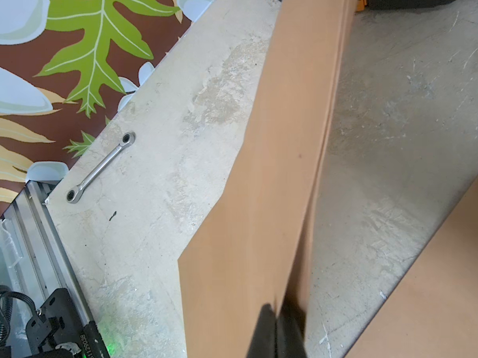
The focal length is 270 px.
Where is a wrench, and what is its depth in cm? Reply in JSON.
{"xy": [74, 195], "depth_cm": 41.8}
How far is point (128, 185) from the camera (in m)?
0.391
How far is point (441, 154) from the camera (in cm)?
26.8
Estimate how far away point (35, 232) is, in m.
0.424
